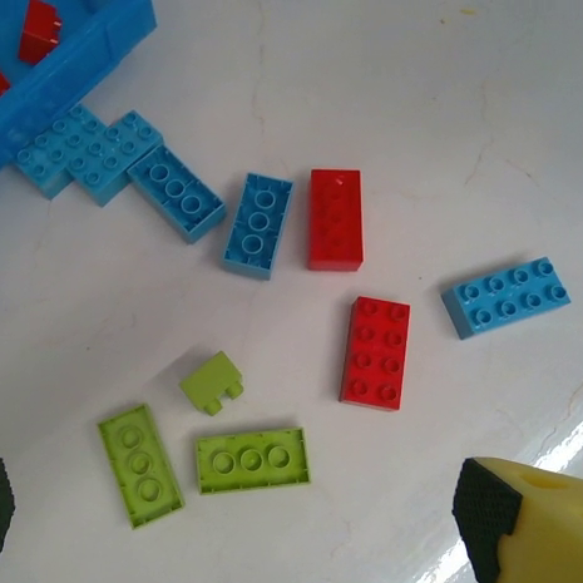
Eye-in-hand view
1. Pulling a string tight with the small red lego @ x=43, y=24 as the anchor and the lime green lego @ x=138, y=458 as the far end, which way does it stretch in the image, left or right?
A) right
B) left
A)
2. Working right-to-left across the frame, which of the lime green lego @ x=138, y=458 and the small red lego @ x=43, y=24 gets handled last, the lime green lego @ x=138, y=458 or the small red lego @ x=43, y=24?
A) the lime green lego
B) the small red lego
B)
